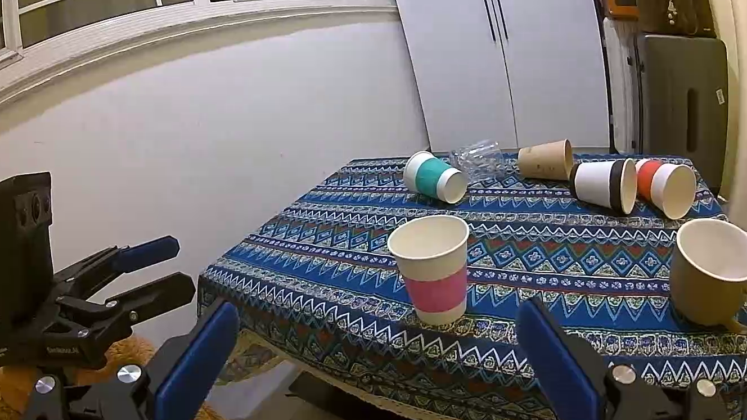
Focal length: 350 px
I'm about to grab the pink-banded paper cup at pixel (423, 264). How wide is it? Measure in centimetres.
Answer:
6.1 cm
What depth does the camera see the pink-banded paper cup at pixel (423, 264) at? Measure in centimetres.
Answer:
28.7 cm
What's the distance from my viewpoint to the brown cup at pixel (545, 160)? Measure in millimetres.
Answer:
505 mm
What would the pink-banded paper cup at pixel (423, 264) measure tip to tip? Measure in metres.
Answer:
0.108 m
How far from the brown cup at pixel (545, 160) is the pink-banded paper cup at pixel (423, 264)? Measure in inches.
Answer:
13.5 in
